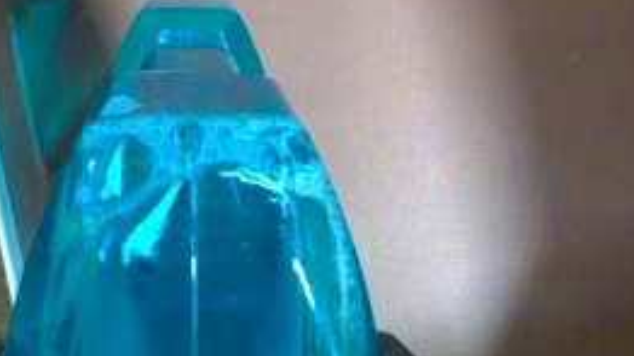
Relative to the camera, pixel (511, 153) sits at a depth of 25.9 cm.
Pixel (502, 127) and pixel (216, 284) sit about 19.8 cm from each other.
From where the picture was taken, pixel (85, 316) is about 7.3 cm away.
